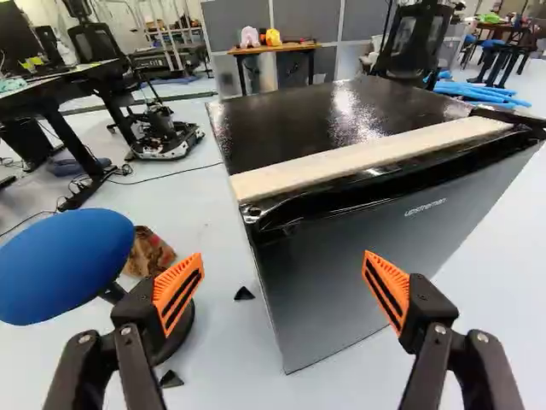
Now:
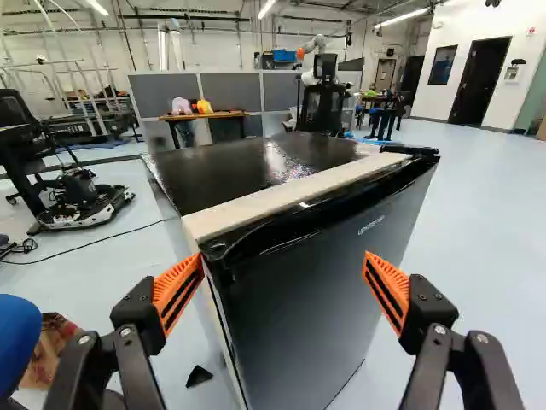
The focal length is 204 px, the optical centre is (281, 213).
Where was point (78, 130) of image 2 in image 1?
[158, 64]
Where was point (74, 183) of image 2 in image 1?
[157, 118]
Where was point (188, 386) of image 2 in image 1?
[235, 299]
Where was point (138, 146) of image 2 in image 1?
[209, 83]
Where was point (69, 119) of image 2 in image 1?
[150, 52]
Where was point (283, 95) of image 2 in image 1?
[368, 17]
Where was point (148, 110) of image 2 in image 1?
[218, 43]
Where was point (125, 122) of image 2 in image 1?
[198, 56]
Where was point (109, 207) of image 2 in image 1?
[184, 143]
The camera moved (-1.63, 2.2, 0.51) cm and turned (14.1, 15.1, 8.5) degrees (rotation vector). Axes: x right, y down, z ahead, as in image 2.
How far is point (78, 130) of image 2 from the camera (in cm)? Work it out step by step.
In image 1: (158, 64)
Lens distortion: too large to triangulate
Depth ≈ 385.1 cm
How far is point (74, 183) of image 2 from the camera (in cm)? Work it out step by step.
In image 1: (157, 118)
Lens distortion: small
Corrected for the turn = (157, 118) rotated by (-14.1, -15.1, -8.5) degrees = (70, 185)
Parallax in x = 70 - 74 = -4 px, too small to triangulate
Depth ≈ 158.5 cm
